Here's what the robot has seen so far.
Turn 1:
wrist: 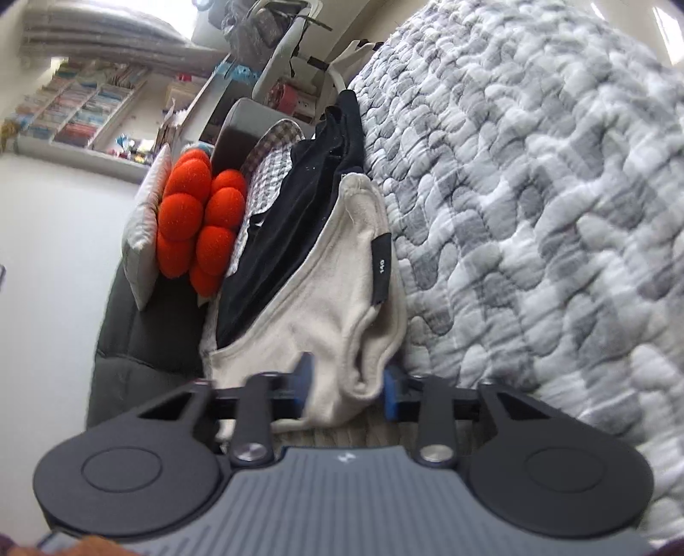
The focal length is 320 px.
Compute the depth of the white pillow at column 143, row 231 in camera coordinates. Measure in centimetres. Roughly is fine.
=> 70 centimeters
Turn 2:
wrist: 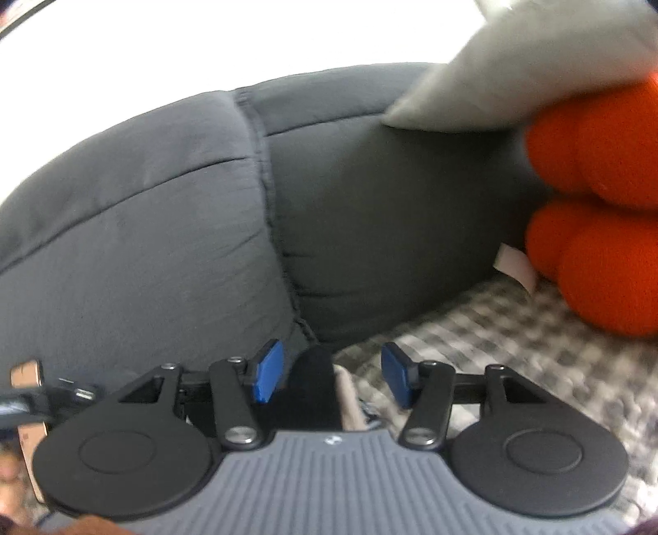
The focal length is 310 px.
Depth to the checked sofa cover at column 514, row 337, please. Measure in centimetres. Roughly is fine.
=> 24 centimeters
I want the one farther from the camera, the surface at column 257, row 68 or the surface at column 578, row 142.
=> the surface at column 257, row 68
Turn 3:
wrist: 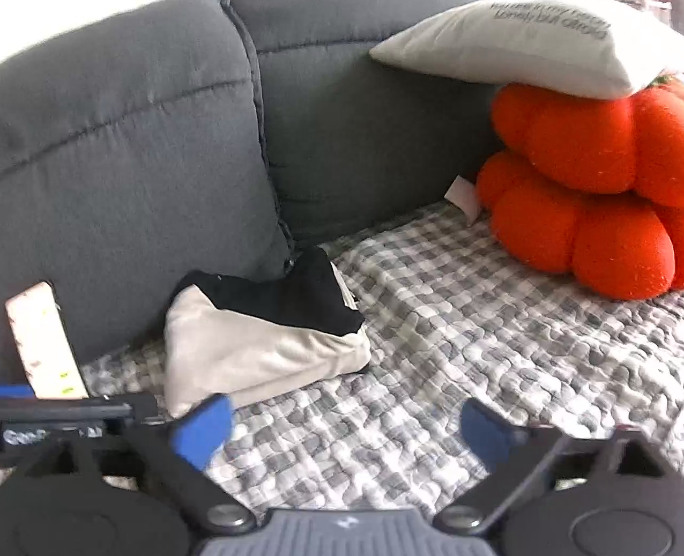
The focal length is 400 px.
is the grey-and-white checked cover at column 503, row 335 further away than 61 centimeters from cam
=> no
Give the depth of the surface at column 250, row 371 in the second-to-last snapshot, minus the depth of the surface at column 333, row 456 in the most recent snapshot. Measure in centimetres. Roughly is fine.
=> -20 centimeters
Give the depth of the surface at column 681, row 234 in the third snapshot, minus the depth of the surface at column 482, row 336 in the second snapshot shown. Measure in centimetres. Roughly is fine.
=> 7 centimeters
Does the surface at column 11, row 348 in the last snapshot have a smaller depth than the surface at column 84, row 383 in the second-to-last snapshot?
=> no
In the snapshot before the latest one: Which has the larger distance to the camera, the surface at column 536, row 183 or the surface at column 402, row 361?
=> the surface at column 536, row 183
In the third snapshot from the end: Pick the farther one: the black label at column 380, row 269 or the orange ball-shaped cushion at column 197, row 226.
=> the orange ball-shaped cushion
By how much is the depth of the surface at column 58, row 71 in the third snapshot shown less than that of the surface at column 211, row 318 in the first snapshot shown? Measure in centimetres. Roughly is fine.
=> 52 centimeters
